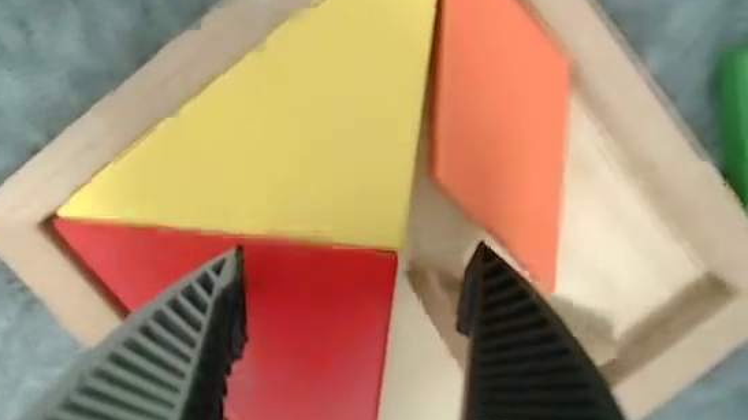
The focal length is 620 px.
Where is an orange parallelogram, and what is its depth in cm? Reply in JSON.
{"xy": [497, 115], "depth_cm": 12.1}
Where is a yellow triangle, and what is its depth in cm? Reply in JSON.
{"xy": [282, 137], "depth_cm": 12.1}
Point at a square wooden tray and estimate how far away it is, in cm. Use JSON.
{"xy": [15, 223], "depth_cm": 12.2}
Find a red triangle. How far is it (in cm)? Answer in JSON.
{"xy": [311, 363], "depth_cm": 12.8}
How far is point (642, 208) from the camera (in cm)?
13.4
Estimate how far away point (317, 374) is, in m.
0.13
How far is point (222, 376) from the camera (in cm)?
10.6
